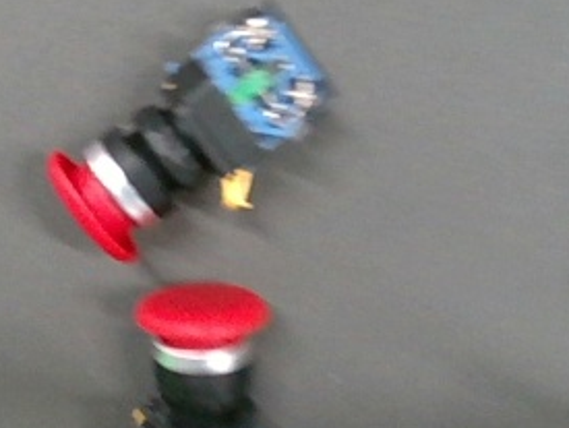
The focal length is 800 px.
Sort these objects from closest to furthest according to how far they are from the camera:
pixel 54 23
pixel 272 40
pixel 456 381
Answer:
pixel 272 40
pixel 54 23
pixel 456 381

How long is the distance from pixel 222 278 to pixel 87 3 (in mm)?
93

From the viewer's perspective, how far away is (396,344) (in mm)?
256

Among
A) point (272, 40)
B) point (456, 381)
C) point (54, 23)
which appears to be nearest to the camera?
point (272, 40)

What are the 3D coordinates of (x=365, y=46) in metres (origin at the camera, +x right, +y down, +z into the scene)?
(0.023, -0.049, 0.244)

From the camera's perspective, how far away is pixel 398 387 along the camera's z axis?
25.8cm

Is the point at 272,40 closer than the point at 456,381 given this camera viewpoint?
Yes

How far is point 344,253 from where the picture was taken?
252 mm

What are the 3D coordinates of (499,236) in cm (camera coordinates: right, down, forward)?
(6.6, 0.7, 25.3)

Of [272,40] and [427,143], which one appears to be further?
[427,143]

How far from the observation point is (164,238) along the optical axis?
249mm

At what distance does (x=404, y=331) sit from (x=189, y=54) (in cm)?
10.9

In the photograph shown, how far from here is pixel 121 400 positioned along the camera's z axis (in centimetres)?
25.6

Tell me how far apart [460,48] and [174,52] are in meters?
0.085

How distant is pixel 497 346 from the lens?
0.258m

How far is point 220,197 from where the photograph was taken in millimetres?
248

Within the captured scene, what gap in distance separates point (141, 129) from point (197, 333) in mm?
58

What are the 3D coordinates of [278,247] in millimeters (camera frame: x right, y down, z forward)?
(-2, 11, 251)

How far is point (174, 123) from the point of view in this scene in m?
0.218

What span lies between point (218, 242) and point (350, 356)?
0.056m

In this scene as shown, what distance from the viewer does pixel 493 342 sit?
0.845 feet

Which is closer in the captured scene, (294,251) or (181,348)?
(181,348)

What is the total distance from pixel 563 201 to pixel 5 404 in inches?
7.43
